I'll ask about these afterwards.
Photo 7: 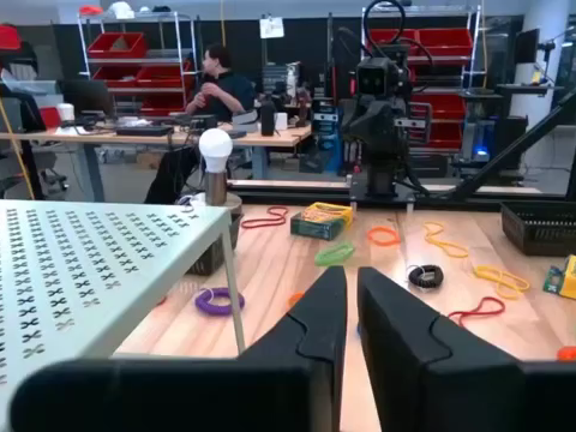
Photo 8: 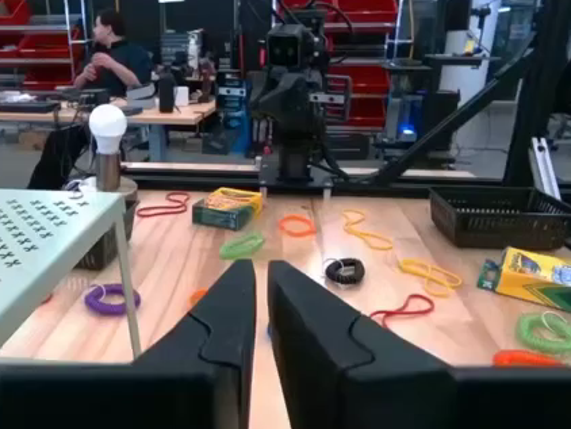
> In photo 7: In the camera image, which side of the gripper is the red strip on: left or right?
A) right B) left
A
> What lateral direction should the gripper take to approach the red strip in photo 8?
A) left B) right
B
